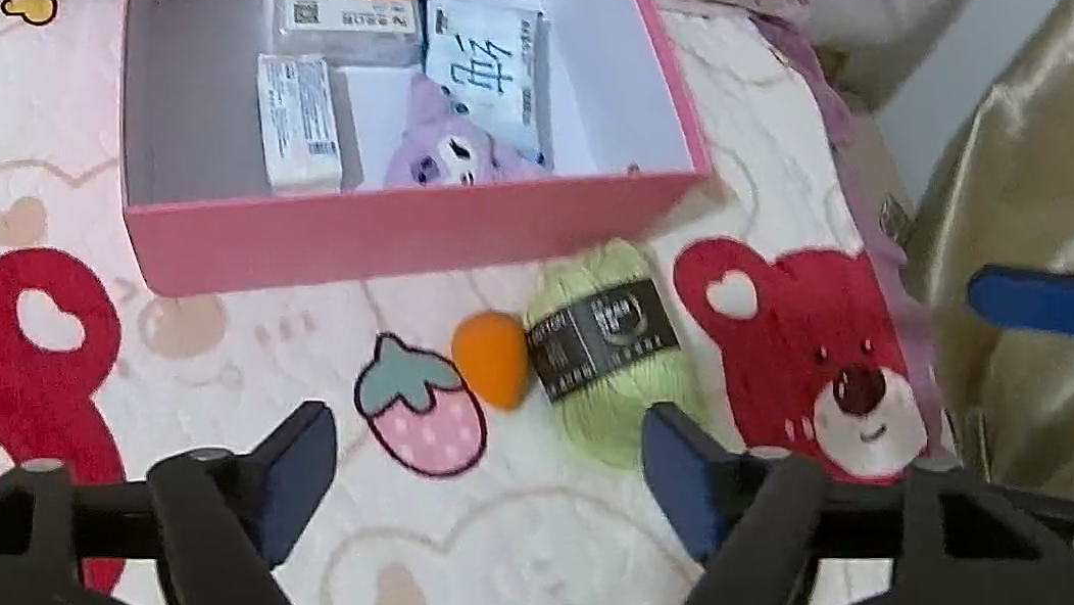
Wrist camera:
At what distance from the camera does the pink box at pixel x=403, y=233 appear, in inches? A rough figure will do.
15
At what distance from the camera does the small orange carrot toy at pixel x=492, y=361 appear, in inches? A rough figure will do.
16
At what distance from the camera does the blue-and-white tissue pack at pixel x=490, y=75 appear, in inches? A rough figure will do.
19
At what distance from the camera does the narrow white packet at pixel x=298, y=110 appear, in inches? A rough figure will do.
17
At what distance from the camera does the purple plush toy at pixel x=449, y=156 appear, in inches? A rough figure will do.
17
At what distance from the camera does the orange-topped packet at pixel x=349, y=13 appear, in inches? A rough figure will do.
18
